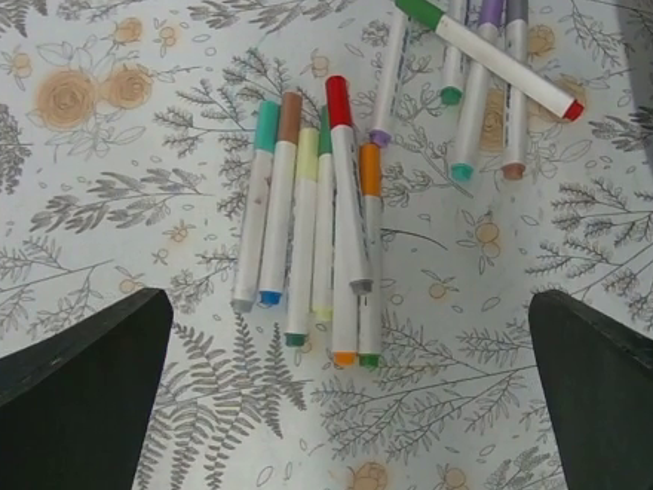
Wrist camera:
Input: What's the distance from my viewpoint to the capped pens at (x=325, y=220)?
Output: 35.4 centimeters
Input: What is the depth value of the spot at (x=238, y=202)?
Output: 37.5 centimeters
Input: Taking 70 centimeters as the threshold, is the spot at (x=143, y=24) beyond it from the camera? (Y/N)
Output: N
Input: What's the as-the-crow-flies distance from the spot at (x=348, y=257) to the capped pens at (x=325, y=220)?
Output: 2.5 centimeters
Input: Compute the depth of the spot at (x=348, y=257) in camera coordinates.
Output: 34.4 centimeters
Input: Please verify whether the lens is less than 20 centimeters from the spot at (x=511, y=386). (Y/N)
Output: N
